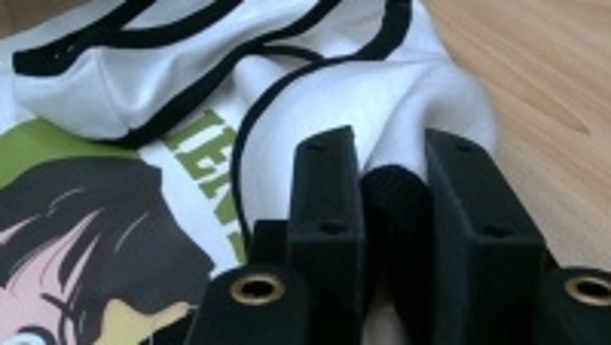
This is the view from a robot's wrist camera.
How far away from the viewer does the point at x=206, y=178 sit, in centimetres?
23.5 centimetres
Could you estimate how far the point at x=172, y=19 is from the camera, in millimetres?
307 millimetres
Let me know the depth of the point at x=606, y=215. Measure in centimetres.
19.7 centimetres
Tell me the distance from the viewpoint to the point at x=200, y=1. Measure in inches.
12.2 inches
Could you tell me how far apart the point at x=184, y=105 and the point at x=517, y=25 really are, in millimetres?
138 millimetres
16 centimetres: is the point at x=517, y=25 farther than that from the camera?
Yes
